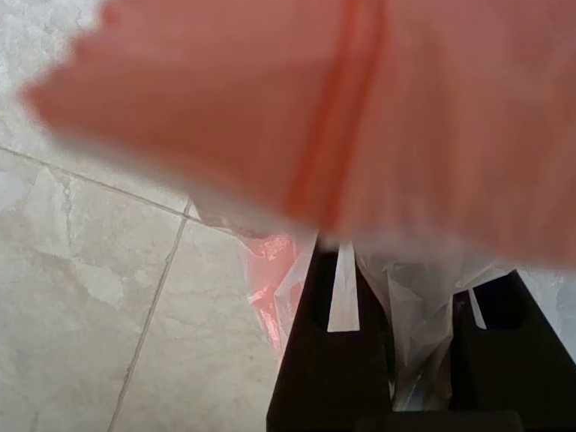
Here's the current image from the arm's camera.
Who's closer to the camera, point (109, 369) or point (22, 3)? Reply in plain English.
Answer:
Of point (109, 369) and point (22, 3), nearest the camera position is point (22, 3).
distance point (131, 233) and point (56, 316)
Reply in plain English.
Answer:
The vector from point (131, 233) to point (56, 316) has a length of 4.3 inches.
Determine whether point (131, 233) is positioned at a distance of less than 30 inches from the camera.
Answer:
yes
7.3 inches — is point (56, 316) closer than that to the camera?
Answer:
no
